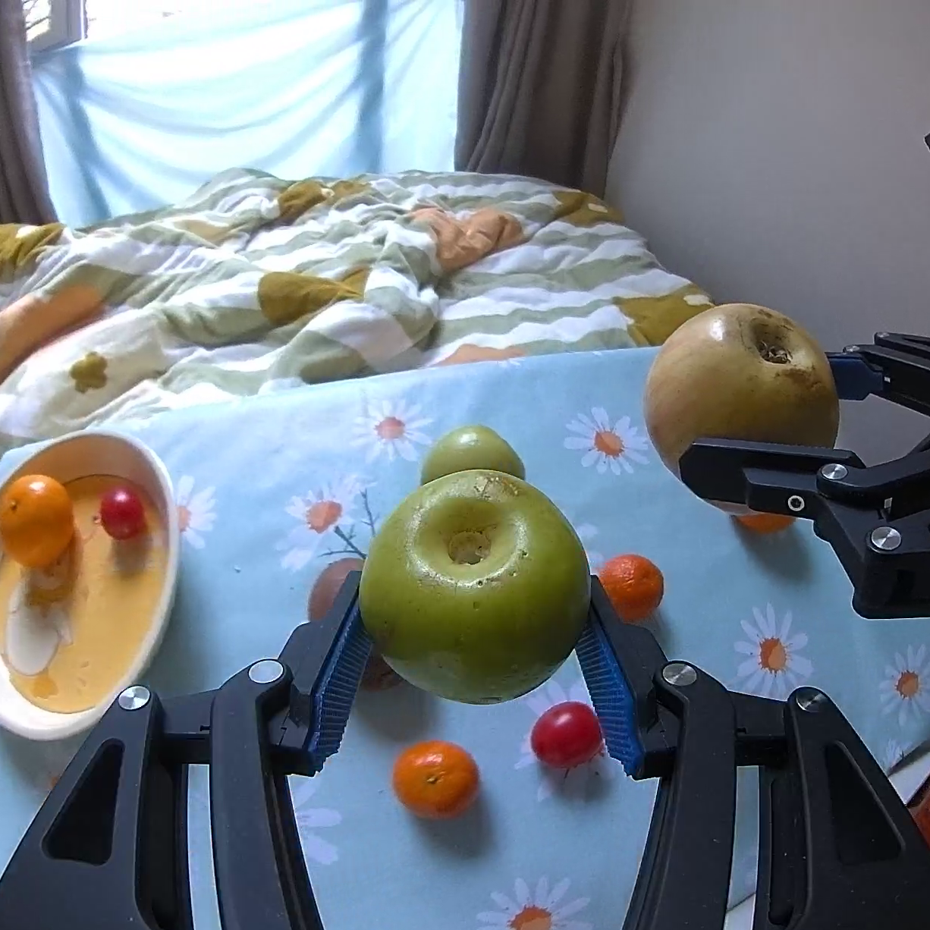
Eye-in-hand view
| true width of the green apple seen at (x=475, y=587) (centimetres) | 4.7 |
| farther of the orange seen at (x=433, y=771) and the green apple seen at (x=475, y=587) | orange |
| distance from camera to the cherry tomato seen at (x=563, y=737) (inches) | 7.0 |
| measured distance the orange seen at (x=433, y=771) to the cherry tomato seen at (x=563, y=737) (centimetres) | 5.9 |
